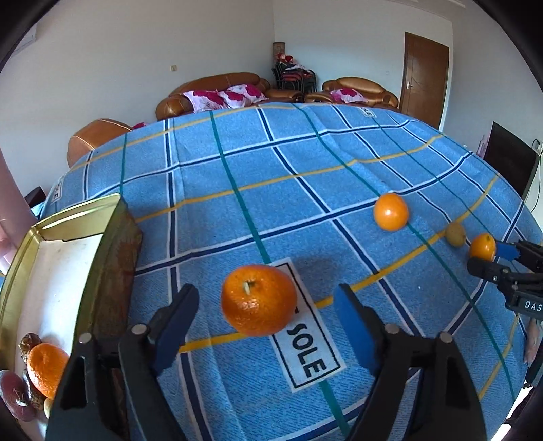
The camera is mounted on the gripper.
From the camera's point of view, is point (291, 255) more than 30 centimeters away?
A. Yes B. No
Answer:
B
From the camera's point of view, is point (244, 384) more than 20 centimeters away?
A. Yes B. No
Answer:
B
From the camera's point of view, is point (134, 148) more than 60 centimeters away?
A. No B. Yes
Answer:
A
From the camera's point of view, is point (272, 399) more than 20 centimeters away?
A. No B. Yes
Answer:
A
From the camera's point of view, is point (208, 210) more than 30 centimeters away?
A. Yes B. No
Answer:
B
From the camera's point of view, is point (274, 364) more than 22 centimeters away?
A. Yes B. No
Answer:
B
